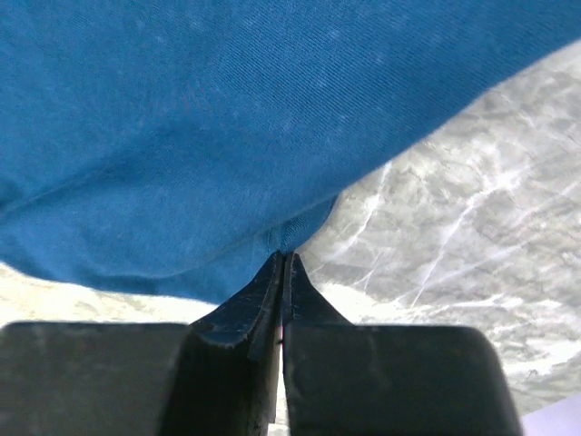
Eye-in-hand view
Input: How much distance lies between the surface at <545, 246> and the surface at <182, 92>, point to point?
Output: roughly 5.6 inches
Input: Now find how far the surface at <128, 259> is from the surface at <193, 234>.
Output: roughly 1.6 inches
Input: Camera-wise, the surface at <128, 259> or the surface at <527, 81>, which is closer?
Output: the surface at <527, 81>
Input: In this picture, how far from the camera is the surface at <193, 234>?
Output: roughly 5.7 inches
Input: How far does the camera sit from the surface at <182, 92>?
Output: roughly 4.6 inches
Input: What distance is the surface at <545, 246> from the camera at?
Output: roughly 5.3 inches
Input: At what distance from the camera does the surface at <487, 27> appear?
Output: roughly 3.5 inches
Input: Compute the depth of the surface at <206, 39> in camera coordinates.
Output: roughly 4.1 inches
